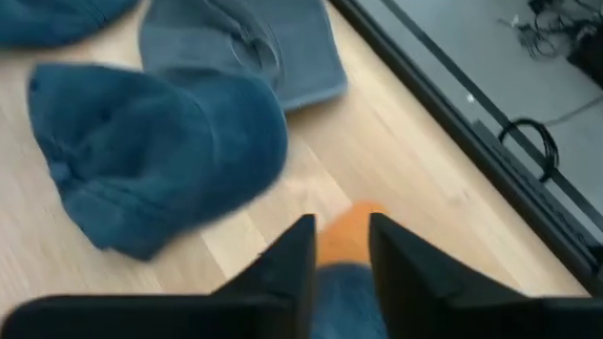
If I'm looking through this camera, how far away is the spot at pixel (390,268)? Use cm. 8
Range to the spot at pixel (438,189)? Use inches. 15
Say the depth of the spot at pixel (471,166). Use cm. 39
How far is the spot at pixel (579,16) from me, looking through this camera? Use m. 2.03
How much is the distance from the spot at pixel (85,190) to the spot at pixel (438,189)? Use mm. 335
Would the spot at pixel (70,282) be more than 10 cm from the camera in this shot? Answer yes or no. yes
